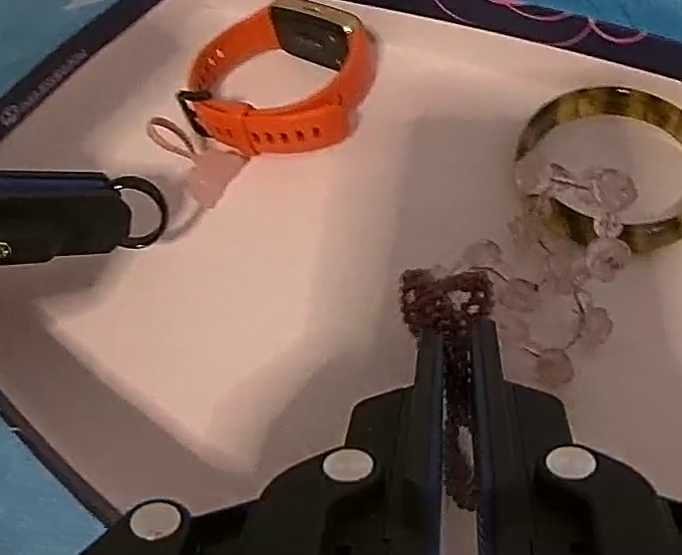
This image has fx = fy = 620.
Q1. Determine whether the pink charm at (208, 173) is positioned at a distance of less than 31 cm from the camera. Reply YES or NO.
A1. YES

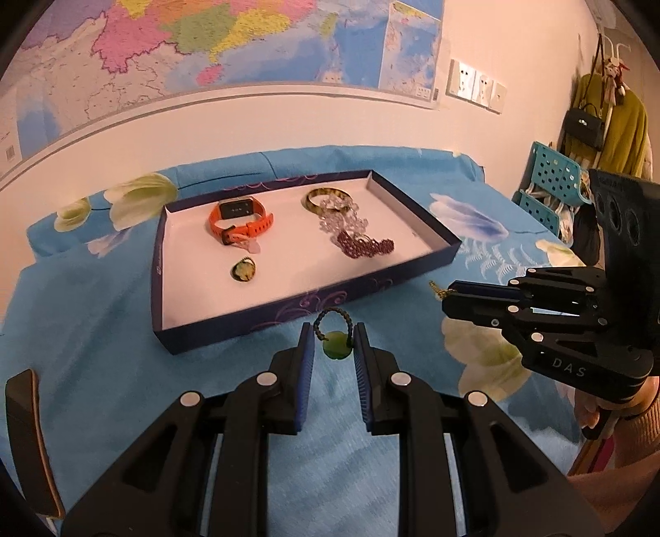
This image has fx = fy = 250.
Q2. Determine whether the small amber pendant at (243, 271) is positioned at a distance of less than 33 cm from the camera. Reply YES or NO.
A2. YES

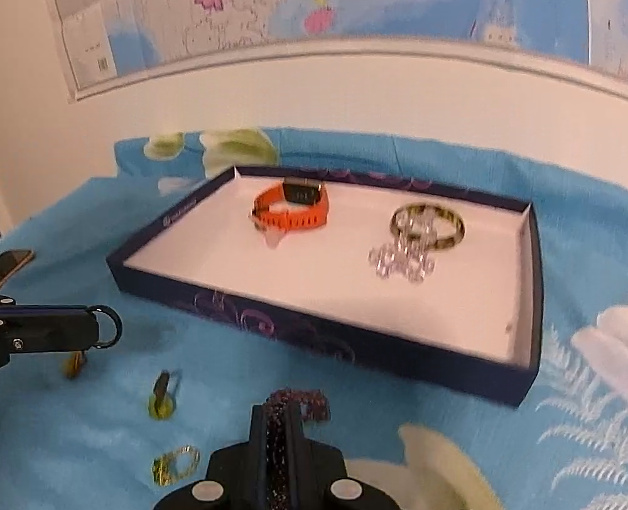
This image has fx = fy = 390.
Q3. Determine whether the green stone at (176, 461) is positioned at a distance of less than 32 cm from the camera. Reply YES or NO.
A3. YES

